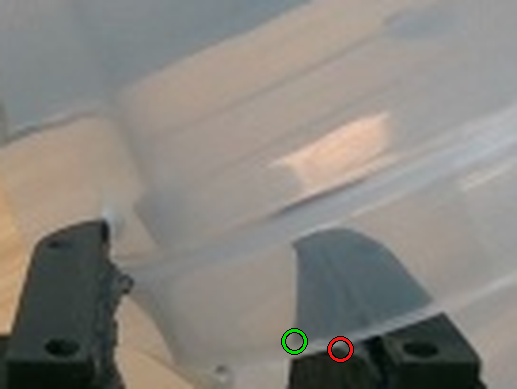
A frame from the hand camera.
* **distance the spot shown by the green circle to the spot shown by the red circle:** 5 millimetres
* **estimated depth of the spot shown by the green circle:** 93 millimetres
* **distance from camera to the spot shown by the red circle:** 90 millimetres
